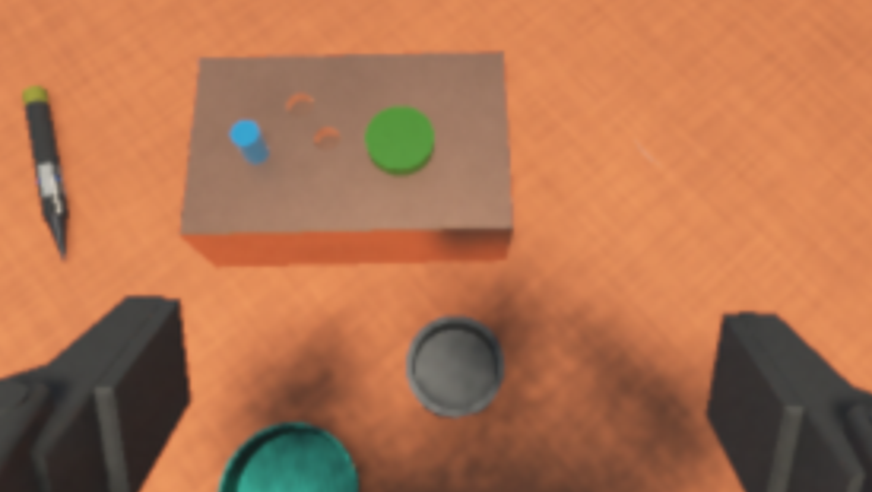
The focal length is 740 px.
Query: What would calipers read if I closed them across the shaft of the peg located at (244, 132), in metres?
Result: 0.011
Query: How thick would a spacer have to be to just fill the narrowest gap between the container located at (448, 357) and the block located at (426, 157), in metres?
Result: 0.028
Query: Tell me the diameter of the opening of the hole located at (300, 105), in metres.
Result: 0.011
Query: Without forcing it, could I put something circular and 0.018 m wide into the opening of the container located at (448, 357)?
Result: Yep.
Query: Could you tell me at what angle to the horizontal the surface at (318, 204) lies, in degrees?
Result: 0
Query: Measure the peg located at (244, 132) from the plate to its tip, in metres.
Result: 0.018
